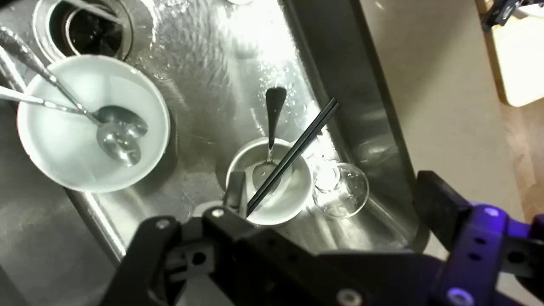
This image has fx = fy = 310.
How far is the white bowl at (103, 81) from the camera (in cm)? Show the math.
Real size ≈ 16.5 cm
Edges: (52, 179), (138, 70)
Size in pixels = sqrt((138 - 52)^2 + (179 - 70)^2) = 139 px
Depth = focal length * real size / size in pixels = 310 * 16.5 / 139 = 36.8 cm
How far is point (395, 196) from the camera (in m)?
0.35
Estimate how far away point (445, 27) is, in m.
0.26
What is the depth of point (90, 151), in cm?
39.8
